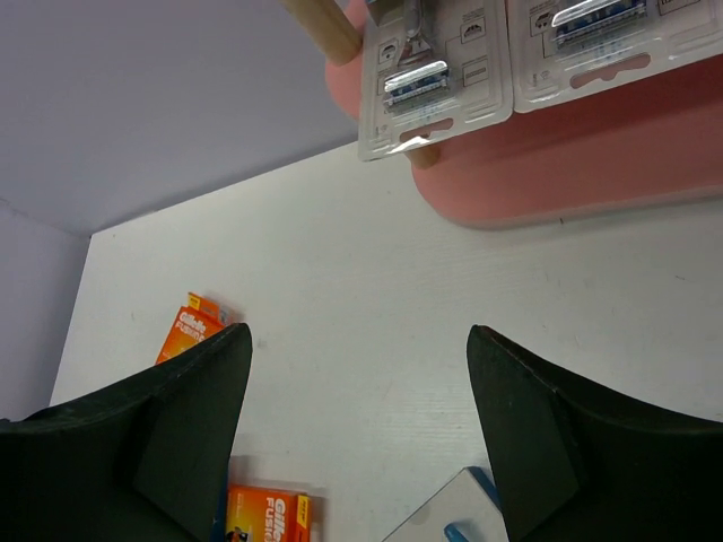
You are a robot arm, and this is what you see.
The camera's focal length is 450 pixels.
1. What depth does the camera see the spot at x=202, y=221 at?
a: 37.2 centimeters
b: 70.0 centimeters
b
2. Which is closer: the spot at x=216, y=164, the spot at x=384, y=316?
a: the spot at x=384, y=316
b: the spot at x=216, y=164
a
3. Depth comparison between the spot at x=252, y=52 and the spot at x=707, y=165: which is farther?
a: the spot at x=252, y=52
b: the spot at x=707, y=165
a
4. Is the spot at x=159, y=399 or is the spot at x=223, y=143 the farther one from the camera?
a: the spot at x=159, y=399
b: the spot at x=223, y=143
b
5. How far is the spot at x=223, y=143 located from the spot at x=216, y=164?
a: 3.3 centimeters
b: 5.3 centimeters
b
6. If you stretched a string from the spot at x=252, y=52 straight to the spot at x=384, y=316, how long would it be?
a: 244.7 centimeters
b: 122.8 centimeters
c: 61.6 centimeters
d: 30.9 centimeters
d
